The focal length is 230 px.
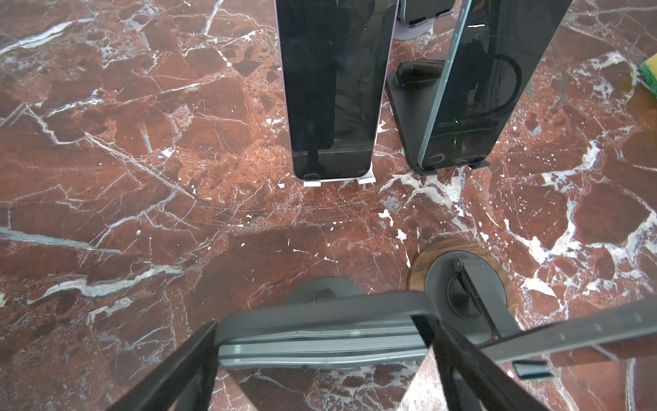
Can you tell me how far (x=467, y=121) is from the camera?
0.190 meters

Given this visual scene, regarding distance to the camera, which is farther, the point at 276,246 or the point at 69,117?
the point at 69,117

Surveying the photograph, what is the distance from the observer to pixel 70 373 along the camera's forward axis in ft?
0.604

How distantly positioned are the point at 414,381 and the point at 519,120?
0.283 meters

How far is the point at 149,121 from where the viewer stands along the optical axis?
0.816 ft

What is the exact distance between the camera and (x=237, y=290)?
20.5cm

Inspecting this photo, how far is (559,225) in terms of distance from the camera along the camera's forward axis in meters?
0.233

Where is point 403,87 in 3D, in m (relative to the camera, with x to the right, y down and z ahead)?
(0.088, -0.126, 0.264)

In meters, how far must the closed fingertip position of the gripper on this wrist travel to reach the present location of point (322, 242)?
0.127

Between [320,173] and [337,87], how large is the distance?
72 mm

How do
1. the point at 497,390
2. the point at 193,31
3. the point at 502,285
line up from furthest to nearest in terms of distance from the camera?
1. the point at 193,31
2. the point at 502,285
3. the point at 497,390

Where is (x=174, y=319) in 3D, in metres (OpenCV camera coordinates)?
(-0.131, 0.092, 0.197)

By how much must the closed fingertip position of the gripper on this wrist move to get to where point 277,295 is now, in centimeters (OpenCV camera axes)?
(-4.4, 2.5, 11.1)

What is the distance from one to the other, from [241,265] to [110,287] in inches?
4.47

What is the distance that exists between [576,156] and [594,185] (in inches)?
1.36

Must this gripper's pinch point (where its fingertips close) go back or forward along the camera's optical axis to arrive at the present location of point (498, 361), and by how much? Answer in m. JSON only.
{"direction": "forward", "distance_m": 0.027}

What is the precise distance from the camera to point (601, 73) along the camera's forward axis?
29.2 cm

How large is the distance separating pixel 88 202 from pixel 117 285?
3.32 inches

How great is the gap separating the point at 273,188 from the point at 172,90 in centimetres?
16.2

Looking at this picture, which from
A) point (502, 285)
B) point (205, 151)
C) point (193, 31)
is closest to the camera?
point (502, 285)

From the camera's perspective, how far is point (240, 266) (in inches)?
8.32

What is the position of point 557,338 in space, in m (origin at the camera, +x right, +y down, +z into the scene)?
(0.090, 0.049, 0.090)

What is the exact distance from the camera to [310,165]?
0.668 feet

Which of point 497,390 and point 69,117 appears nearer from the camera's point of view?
point 497,390

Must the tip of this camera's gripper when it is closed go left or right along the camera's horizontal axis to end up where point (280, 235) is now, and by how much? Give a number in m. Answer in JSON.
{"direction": "left", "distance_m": 0.044}

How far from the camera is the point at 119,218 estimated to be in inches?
8.65

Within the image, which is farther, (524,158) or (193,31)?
(193,31)
